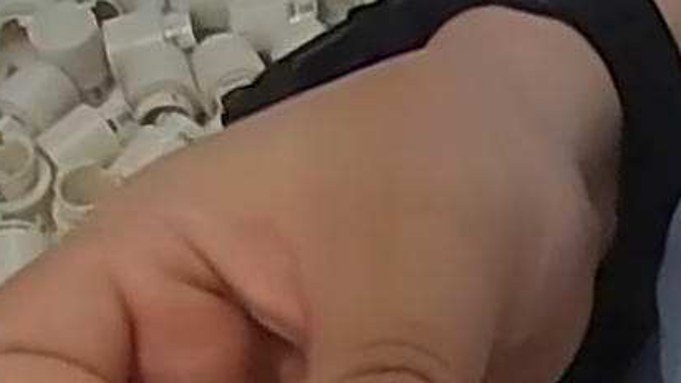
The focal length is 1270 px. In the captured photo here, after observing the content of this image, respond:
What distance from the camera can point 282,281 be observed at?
17.8 cm

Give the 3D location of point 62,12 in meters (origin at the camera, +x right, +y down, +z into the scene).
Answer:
(-0.081, -0.052, 0.372)

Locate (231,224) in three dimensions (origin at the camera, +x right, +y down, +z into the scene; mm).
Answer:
(-15, 5, 181)

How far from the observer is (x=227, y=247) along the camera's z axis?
0.179 metres

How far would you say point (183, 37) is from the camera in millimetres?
380

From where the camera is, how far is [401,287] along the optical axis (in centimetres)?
16.2

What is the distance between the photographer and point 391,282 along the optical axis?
6.41 inches

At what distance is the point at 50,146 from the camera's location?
350mm

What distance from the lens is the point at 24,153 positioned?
34.3cm

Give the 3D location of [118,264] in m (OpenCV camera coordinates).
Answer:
(-0.030, 0.010, 0.172)

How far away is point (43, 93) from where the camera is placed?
1.205 feet

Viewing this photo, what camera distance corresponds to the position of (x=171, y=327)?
17.4 centimetres
